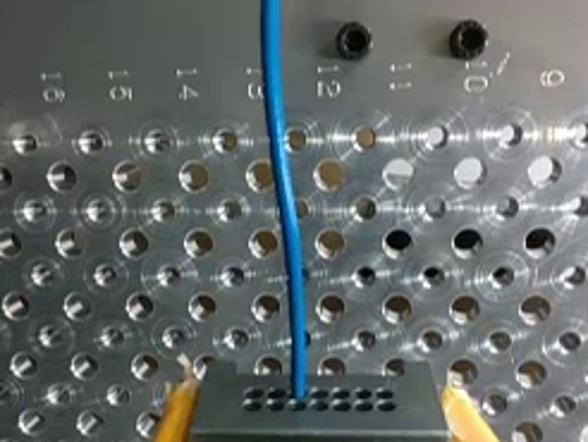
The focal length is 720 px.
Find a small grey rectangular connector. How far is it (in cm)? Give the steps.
Pixel: (359, 436)
Edges: (194, 424), (445, 424)
Size in pixels = 445 - 194 = 251 px
Actual size ≈ 4.0 cm
Distance = focal length * actual size / size in pixels = 720 * 4.0 / 251 = 11.5 cm
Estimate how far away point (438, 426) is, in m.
0.112
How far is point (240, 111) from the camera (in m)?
0.206
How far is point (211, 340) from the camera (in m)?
0.226
